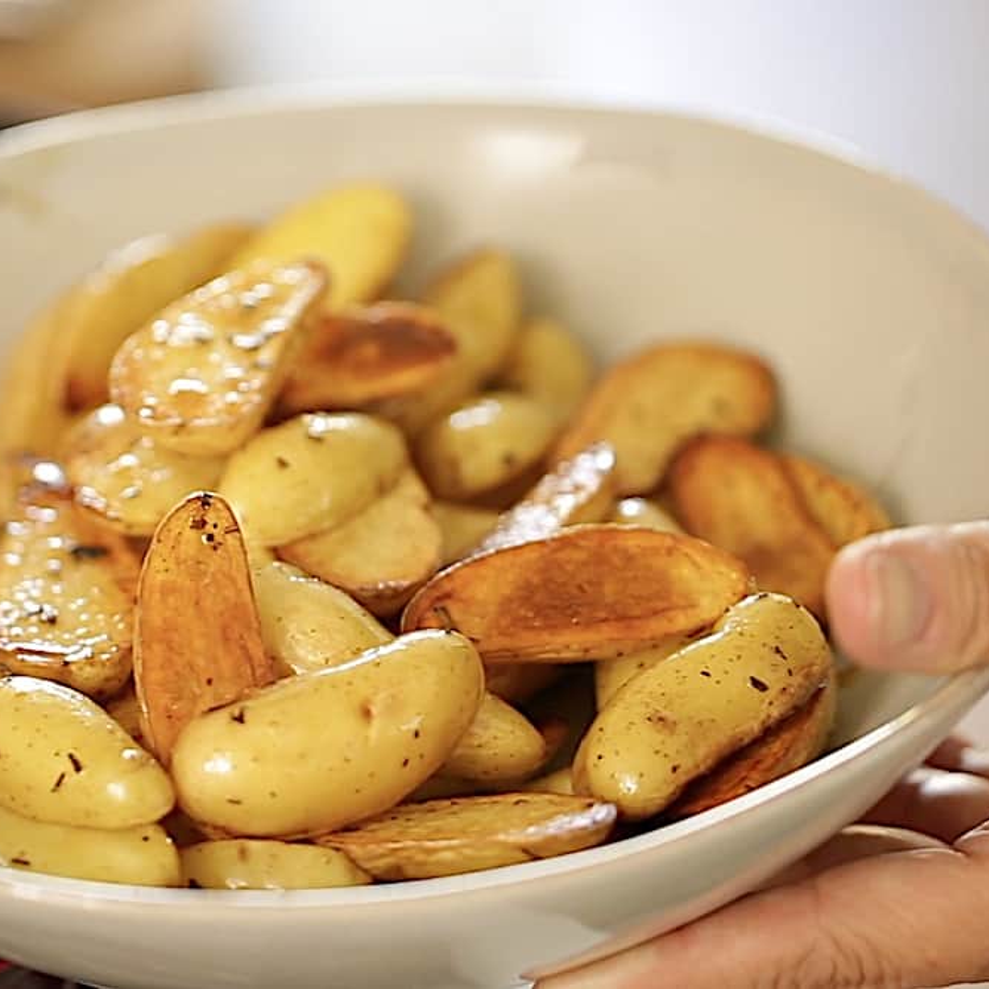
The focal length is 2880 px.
width across the fingerling potato @ (x=580, y=593)	2.1 cm
object length the fingerling potato @ (x=580, y=593)	5.6 cm
